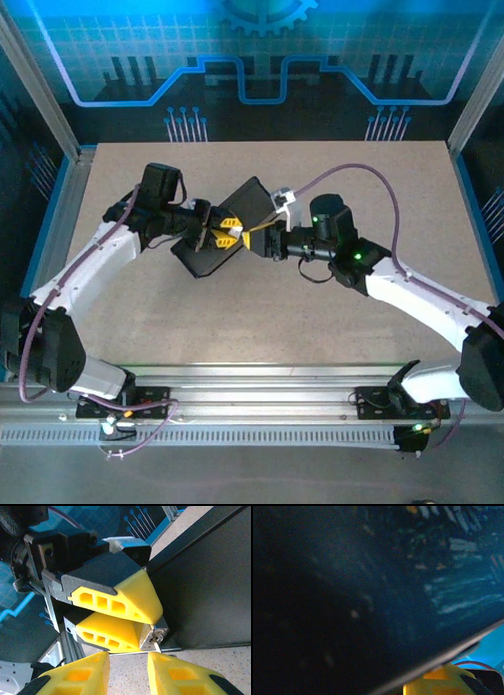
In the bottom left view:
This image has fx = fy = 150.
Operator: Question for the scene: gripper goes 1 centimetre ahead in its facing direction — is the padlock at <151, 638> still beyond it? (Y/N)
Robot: Y
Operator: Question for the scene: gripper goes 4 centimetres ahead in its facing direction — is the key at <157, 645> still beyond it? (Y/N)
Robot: N
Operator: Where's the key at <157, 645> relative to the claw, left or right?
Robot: right
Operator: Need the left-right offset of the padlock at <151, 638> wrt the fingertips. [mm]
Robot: 17 millimetres right
